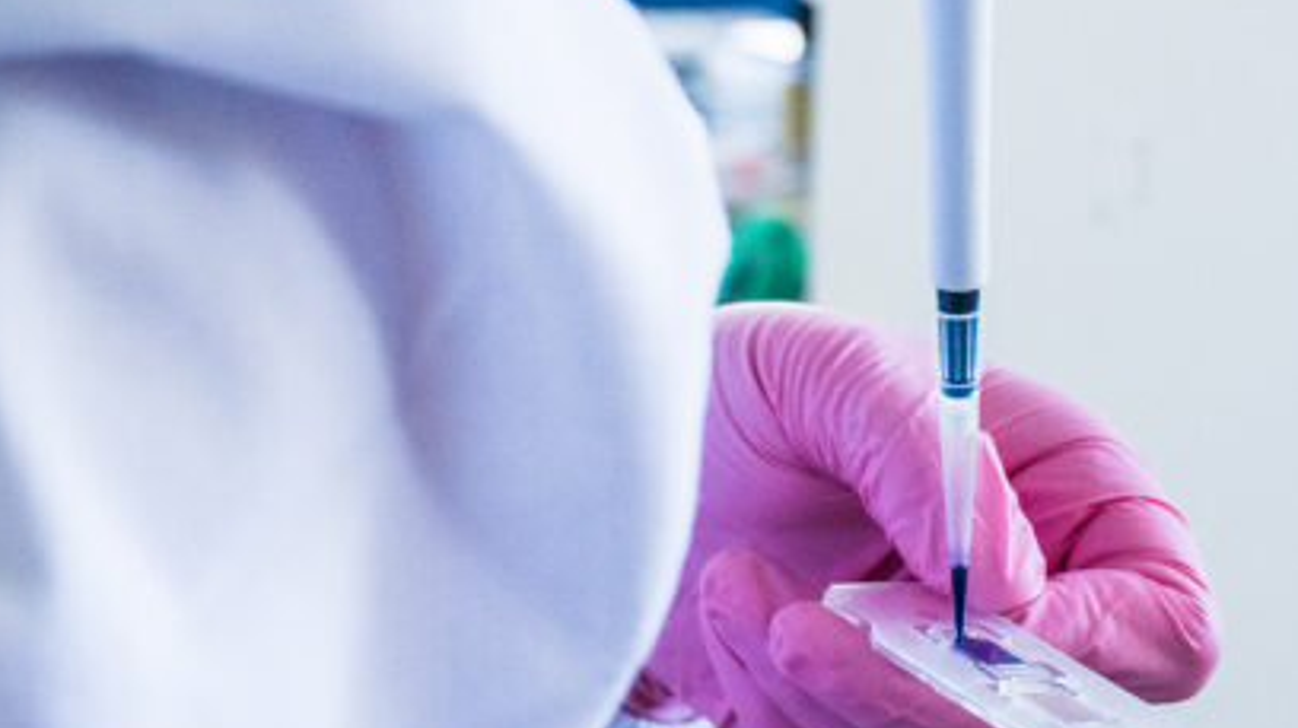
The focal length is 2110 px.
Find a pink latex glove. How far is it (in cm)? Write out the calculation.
Pixel: (882, 516)
Edges: (691, 548), (1200, 580)
Apparent span = sqrt((1200 - 691)^2 + (580 - 548)^2) = 510 px
Actual span ≈ 9.5 cm
Distance = focal length * actual span / apparent span = 2110 * 9.5 / 510 = 39.3 cm
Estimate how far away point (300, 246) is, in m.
0.27
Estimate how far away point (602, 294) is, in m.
0.27
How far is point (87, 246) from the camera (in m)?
0.26
